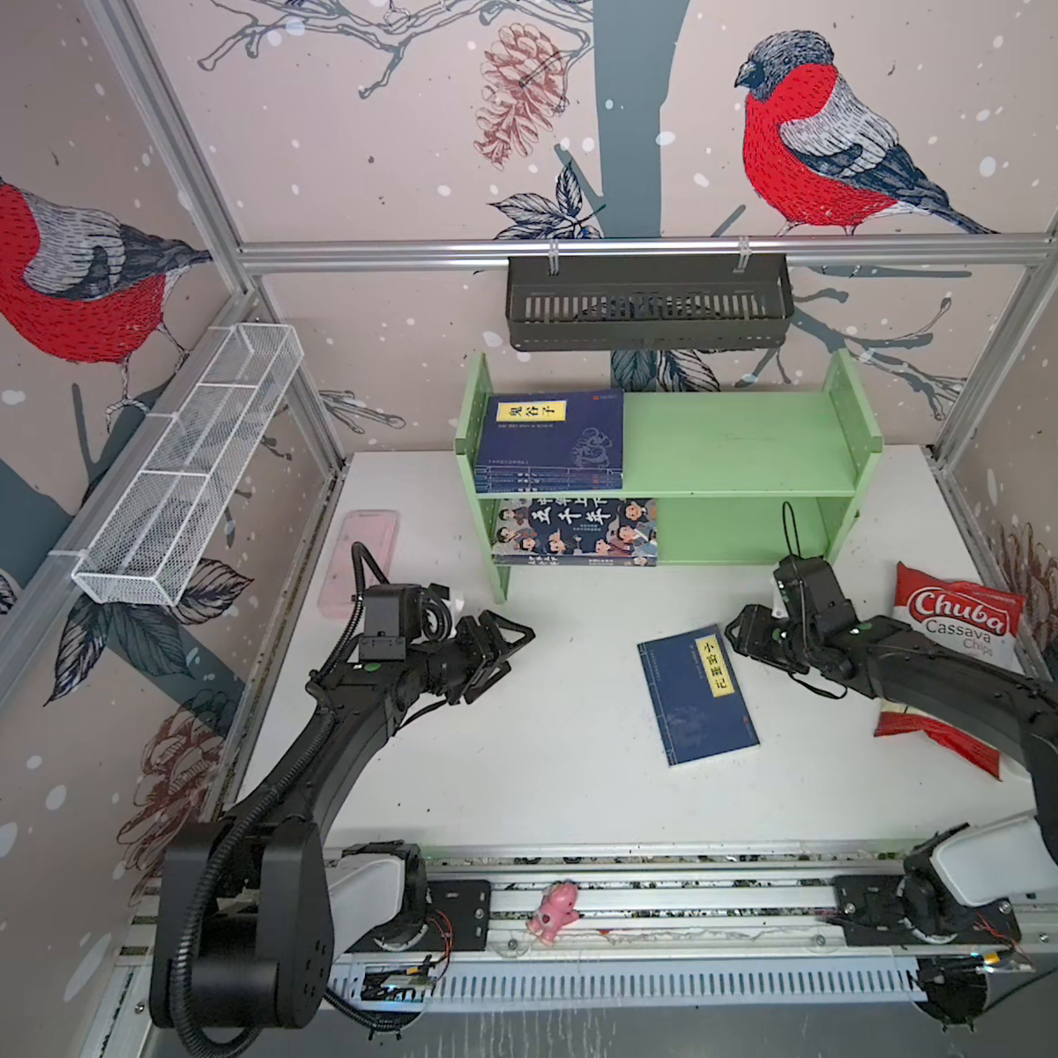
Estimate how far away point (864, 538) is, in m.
1.094
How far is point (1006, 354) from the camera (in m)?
1.063
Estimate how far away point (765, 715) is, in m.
0.895
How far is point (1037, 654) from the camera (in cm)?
101.1
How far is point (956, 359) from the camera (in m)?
1.114
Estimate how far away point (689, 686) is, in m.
0.919
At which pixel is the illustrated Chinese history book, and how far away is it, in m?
(527, 531), 0.923 m
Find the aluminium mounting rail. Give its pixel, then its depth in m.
(763, 907), 0.759 m
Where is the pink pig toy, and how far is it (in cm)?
(559, 909), 73.3 cm
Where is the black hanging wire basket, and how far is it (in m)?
(576, 303), 1.077 m
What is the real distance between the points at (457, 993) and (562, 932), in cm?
12.6
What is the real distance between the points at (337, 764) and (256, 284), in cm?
77.1
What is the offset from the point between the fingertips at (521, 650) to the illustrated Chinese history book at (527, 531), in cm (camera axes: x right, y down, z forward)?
-0.1, -15.5, 7.2
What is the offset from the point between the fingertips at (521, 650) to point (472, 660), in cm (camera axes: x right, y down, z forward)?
-4.6, -0.8, -9.4
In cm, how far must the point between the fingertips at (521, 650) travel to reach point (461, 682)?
10.9
